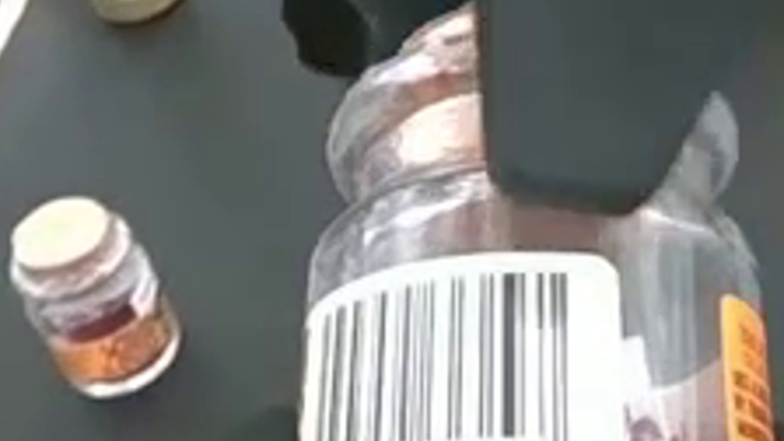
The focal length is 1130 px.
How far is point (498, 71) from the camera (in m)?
0.080
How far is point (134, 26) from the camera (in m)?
0.542
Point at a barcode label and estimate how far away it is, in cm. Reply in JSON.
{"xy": [439, 432], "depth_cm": 8.2}
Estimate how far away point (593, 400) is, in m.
0.082
